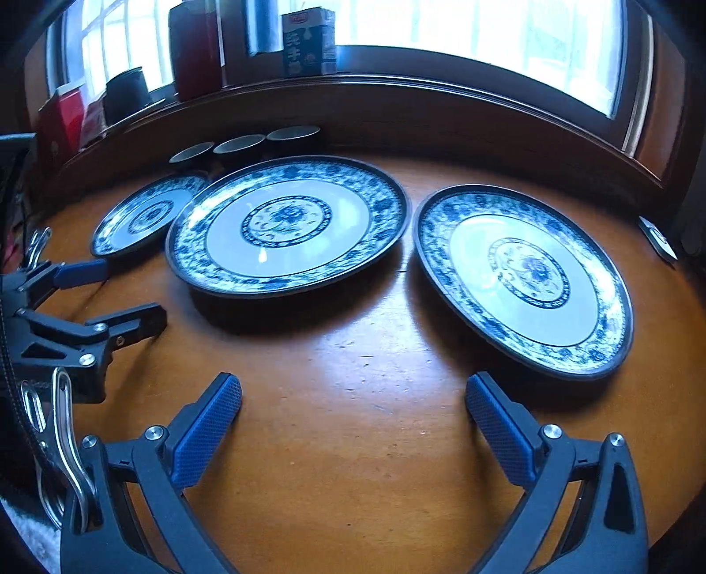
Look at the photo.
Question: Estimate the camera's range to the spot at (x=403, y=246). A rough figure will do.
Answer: 0.18 meters

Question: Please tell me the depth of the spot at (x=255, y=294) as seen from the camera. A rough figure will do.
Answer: 0.13 meters

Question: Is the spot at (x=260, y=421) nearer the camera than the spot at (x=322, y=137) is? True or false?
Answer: True

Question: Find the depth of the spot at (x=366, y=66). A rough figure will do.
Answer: 0.29 meters

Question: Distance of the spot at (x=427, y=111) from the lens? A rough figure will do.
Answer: 0.26 meters

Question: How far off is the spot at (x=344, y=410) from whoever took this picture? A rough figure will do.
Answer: 0.11 meters

